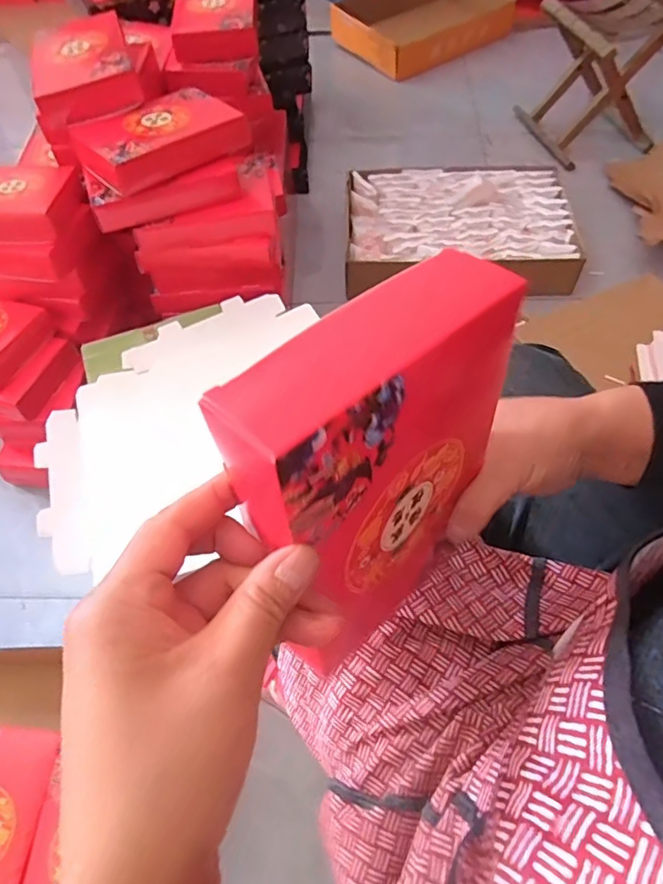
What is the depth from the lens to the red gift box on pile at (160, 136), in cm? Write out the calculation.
Opposite edges: (83, 166), (242, 113)
Real size across the view ≈ 22.5 cm
Size in the image = √((242 − 83)² + (166 − 113)²) = 168 px
Focal length ≈ 530 px
Depth = focal length × real size ÷ size in the image = 530 × 22.5 ÷ 168 = 71.0 cm
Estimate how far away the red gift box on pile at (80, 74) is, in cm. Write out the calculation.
Opposite edges: (32, 88), (131, 59)
Real size across the view ≈ 14.2 cm
Size in the image = √((131 − 32)² + (88 − 59)²) = 103 px
Depth = focal length × real size ÷ size in the image = 530 × 14.2 ÷ 103 = 73.1 cm
